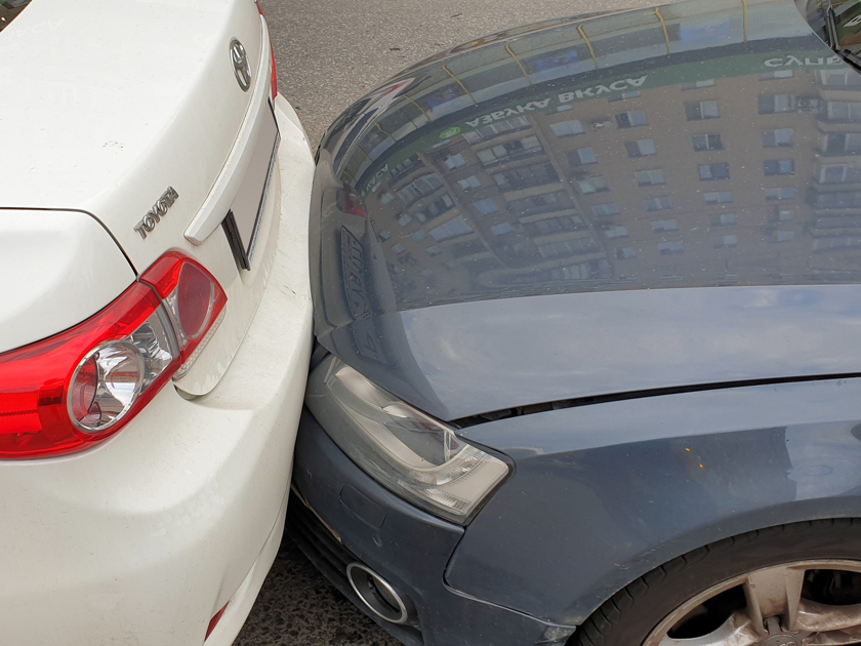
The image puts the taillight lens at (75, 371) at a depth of 1.64 m.
